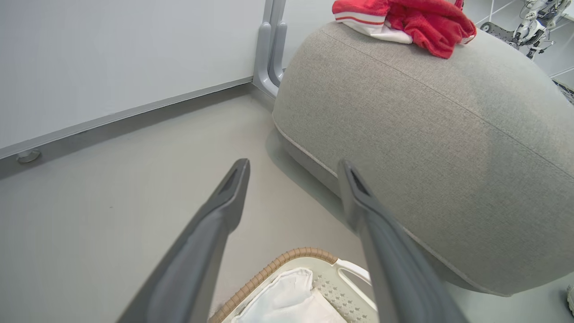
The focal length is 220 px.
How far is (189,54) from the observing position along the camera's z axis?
493 millimetres

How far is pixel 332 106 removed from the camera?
0.37 meters

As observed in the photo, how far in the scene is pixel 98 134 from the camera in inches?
19.44

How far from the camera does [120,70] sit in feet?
1.34

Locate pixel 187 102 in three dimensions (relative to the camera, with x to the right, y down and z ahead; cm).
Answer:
(-29.6, -15.6, 64.7)

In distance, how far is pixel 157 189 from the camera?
0.44 meters

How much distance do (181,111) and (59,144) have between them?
0.901 feet

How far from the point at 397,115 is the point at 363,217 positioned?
28.4 centimetres

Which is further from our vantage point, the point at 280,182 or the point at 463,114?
the point at 280,182

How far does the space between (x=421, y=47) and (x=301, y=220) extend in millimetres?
382

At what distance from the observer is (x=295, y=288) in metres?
0.30

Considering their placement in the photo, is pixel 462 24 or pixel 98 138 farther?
pixel 98 138

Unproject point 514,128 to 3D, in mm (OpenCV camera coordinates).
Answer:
(293, -33, 267)

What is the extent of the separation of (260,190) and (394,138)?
303 millimetres

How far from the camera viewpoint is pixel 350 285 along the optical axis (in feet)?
0.91

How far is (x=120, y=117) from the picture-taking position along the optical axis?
0.47 metres

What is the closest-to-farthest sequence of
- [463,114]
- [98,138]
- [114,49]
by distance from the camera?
[463,114] → [114,49] → [98,138]

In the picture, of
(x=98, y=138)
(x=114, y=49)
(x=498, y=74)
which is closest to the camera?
(x=498, y=74)

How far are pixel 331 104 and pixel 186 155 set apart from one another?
1.168 feet

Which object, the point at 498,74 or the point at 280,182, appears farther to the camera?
the point at 280,182

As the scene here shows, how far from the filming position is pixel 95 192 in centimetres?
40.6

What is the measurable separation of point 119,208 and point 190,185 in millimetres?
131

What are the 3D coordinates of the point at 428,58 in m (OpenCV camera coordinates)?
(0.214, -0.146, 0.323)
